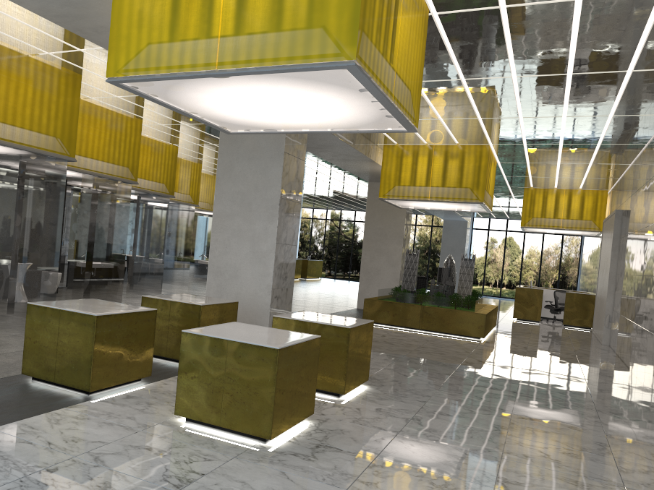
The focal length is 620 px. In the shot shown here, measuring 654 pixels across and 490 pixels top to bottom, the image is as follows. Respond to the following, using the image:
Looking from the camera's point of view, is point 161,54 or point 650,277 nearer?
point 161,54

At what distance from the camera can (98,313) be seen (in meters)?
7.98

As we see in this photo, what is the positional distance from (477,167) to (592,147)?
9.77 ft

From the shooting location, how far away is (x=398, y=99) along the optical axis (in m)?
8.23

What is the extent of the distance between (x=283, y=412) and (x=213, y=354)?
1.06 m

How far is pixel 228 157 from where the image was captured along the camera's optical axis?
46.0 ft

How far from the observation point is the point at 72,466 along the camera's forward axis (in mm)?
5514

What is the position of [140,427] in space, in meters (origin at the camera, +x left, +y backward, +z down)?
(2.17, -7.01, 2.17)

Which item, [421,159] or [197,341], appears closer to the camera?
[197,341]

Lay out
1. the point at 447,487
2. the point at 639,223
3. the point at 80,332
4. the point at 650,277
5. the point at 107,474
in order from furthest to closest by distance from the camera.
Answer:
the point at 639,223 > the point at 650,277 > the point at 80,332 > the point at 447,487 > the point at 107,474

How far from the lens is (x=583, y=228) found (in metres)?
29.7

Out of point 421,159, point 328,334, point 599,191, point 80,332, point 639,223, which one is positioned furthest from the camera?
point 599,191

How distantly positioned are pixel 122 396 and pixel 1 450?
8.76ft

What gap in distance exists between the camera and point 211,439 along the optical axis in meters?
7.02

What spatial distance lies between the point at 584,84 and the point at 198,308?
8550 mm

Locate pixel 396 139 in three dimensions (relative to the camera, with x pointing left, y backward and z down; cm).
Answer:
(-204, -2008, -323)

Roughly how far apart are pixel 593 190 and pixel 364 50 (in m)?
25.4

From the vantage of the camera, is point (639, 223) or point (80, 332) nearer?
point (80, 332)

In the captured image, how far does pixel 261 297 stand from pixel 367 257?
13860 millimetres

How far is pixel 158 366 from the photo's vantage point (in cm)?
1050

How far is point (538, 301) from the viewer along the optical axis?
98.0ft

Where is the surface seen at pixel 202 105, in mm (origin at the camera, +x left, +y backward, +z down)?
(1688, -8438, -1936)

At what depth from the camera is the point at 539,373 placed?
15.4 m
